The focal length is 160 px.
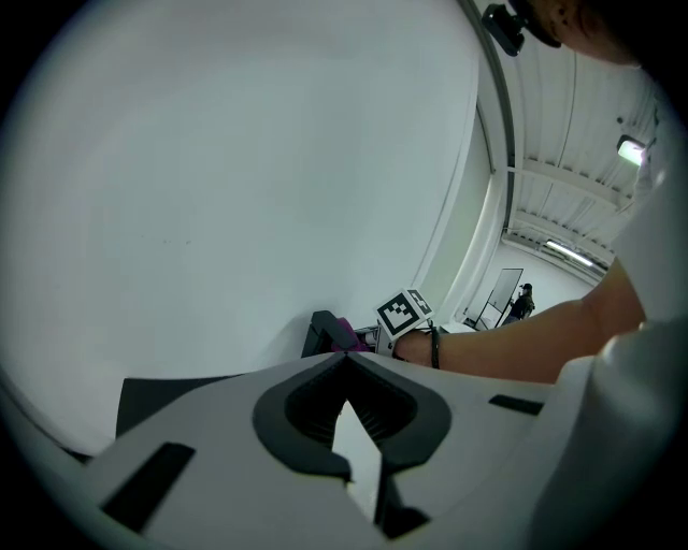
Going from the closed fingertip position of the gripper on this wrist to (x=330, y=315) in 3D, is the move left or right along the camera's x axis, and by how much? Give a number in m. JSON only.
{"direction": "left", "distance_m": 0.034}

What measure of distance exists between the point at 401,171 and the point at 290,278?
1.098 ft

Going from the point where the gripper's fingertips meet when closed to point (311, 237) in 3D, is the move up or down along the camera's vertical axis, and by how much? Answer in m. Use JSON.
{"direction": "up", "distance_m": 0.116}

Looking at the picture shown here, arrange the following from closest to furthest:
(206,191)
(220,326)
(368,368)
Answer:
(368,368), (206,191), (220,326)

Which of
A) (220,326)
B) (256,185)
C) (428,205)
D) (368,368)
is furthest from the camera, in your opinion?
(428,205)

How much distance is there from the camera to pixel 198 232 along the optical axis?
0.523ft

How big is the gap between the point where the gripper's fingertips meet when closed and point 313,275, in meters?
0.205

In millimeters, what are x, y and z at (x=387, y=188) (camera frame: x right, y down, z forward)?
(93, -188, 321)

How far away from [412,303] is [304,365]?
0.198m

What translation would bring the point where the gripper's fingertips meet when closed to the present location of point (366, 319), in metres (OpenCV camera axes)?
(0.058, 0.083, 0.372)

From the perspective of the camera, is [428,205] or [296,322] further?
[428,205]

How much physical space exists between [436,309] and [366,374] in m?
2.258

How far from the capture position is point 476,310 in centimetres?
374.7

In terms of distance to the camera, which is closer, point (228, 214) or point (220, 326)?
point (228, 214)

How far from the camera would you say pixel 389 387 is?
66mm

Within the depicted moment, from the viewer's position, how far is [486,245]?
1.696 meters

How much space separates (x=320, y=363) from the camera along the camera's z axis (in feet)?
0.300

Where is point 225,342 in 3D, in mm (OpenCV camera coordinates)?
(-207, 117, 233)

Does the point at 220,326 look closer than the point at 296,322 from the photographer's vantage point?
Yes

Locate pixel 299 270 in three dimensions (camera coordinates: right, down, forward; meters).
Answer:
(-0.078, -0.009, 0.274)

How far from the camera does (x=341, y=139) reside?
0.713 ft

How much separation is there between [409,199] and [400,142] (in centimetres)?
14.0

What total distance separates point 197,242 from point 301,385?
0.702 feet

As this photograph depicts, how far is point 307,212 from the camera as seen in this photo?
0.792 feet

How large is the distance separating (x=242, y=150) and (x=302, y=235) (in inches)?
5.82

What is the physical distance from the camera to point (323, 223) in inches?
10.49

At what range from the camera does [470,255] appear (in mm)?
1803
